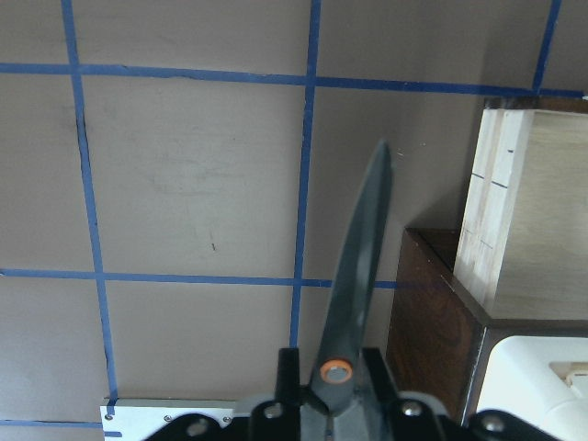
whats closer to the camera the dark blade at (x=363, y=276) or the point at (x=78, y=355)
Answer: The dark blade at (x=363, y=276)
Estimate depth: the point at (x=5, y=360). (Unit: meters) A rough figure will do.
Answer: 0.56 m
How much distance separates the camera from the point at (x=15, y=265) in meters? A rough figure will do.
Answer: 0.51 m
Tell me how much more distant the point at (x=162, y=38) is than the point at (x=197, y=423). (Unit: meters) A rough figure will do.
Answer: 0.32 m
